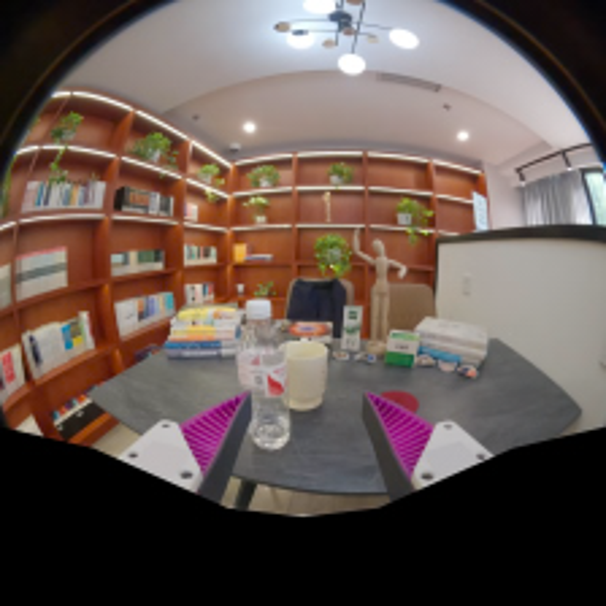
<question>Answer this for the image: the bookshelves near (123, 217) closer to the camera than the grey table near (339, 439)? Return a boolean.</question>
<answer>false</answer>
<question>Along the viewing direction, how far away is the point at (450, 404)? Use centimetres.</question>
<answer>about 36.6 cm</answer>
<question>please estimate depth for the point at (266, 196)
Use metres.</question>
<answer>about 2.663 m</answer>
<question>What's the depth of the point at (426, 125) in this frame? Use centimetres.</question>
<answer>about 157.4 cm</answer>
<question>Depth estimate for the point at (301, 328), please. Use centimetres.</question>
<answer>about 72.5 cm</answer>
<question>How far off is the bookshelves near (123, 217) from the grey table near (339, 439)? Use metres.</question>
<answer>about 1.785 m</answer>
